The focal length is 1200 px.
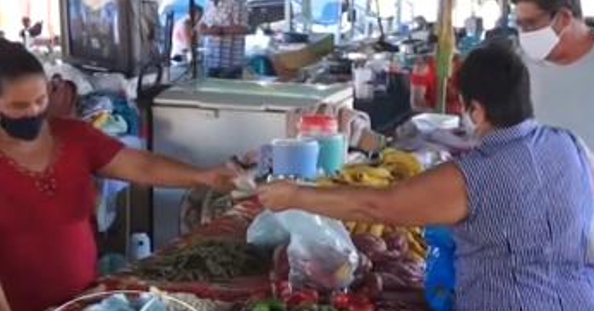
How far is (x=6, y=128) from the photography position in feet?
11.3

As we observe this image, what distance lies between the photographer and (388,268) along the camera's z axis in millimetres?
3652

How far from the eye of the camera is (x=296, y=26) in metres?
20.3

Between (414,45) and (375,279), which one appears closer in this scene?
(375,279)

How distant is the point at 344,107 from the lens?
6075 mm

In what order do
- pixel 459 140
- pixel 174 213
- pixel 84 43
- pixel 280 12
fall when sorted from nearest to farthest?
pixel 459 140
pixel 174 213
pixel 84 43
pixel 280 12

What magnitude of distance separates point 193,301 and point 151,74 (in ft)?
18.1

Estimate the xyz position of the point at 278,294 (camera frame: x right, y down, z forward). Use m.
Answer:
(-0.05, 0.39, 3.32)

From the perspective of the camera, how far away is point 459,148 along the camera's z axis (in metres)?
5.42

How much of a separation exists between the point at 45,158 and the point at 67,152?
0.27 ft

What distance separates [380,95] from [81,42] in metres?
4.16

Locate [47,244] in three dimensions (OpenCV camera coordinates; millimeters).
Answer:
(-740, 264, 3543)

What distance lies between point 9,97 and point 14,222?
37 centimetres

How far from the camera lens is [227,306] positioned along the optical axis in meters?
3.25

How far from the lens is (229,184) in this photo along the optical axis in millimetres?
3837

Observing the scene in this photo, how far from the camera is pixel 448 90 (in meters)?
7.72

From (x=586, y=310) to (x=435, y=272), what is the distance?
43cm

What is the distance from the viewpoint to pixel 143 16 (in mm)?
8118

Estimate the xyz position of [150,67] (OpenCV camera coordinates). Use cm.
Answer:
(-99, -59, 804)

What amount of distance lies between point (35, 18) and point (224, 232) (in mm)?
19886

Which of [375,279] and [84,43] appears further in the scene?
[84,43]

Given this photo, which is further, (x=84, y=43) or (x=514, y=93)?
(x=84, y=43)

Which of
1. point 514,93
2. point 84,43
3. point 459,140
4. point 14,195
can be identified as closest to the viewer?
point 514,93
